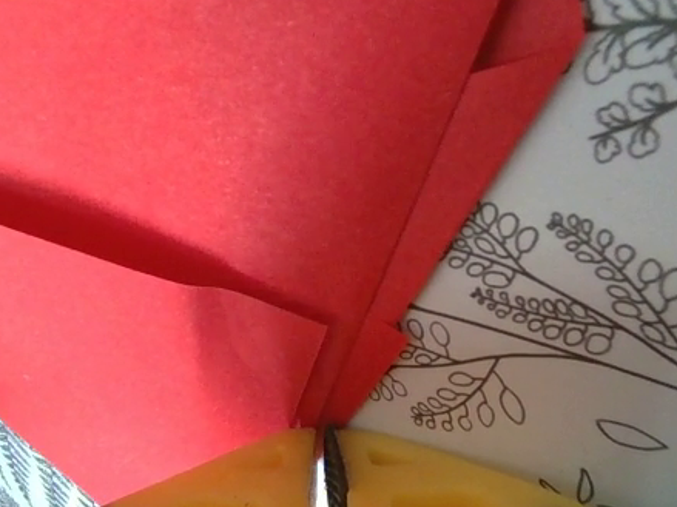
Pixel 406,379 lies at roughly 80 mm from the camera.
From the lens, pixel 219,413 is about 94 mm away.
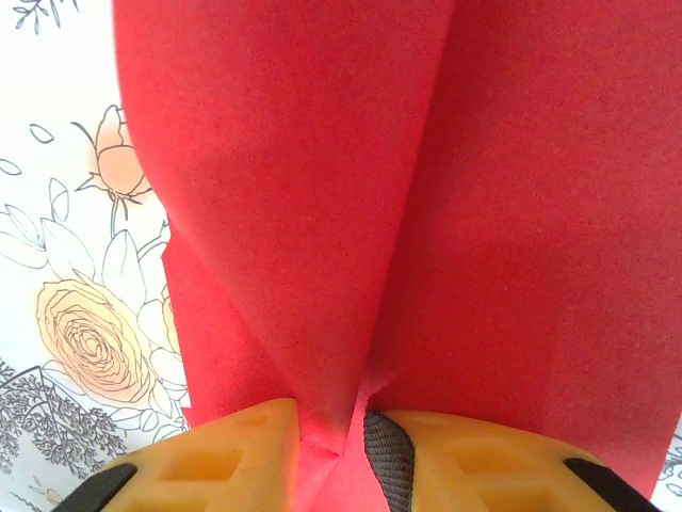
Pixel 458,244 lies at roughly 66 mm from the camera.
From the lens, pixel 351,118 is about 61 mm away.
